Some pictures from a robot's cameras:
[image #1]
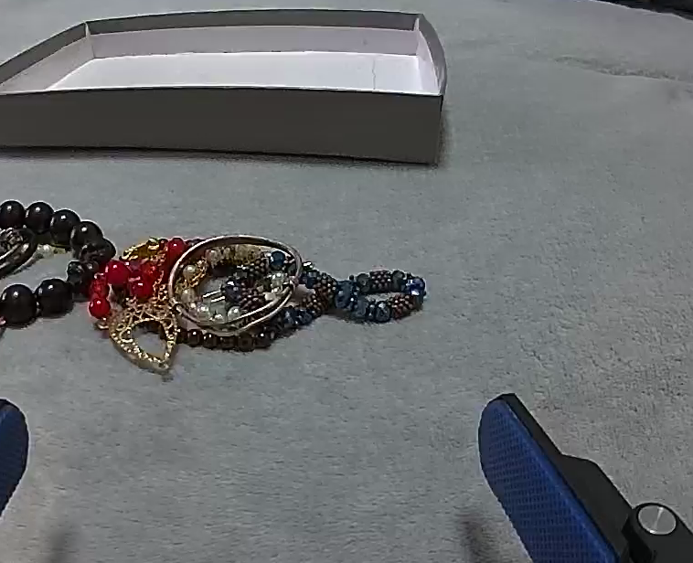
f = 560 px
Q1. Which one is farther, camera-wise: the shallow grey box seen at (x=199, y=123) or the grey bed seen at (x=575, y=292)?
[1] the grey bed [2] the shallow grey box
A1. 2

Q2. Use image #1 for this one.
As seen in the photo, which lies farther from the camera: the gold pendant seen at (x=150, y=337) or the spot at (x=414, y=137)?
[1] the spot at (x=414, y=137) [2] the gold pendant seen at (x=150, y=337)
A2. 1

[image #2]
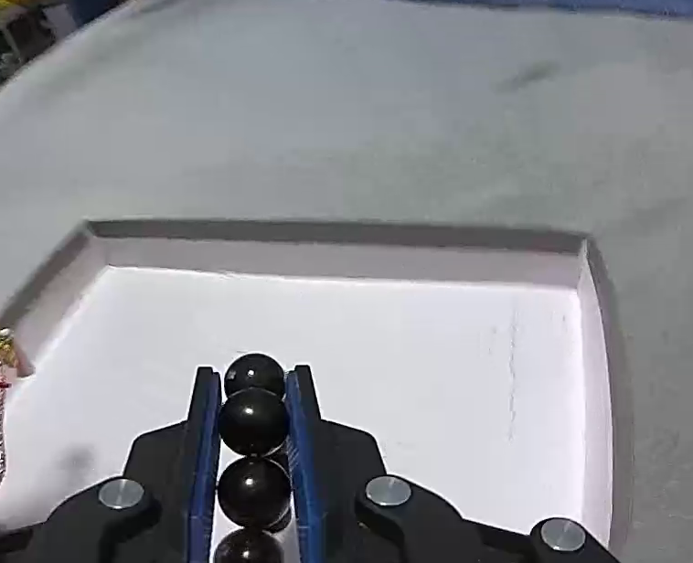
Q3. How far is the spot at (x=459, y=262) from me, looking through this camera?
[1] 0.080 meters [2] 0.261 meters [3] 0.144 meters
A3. 2

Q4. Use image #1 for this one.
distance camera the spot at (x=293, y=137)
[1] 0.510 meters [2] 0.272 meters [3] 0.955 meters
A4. 2

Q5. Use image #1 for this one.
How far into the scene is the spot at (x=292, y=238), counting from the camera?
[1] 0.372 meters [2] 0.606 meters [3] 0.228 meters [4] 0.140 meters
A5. 3

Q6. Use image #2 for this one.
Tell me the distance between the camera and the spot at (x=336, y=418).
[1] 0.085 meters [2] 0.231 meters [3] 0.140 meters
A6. 2

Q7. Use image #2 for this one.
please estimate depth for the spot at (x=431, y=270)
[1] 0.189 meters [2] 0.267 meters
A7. 2

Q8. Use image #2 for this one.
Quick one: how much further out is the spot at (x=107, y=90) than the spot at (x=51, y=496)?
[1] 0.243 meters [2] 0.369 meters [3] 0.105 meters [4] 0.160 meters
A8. 2

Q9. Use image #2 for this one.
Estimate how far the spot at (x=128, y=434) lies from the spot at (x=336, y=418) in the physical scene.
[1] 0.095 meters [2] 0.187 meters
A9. 1

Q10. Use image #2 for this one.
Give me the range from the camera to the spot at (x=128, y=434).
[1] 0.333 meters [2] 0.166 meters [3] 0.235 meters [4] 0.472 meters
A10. 3

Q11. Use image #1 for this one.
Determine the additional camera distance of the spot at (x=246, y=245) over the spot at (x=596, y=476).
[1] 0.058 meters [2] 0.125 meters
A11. 2

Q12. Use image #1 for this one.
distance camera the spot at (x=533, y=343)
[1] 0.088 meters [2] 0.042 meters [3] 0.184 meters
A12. 3

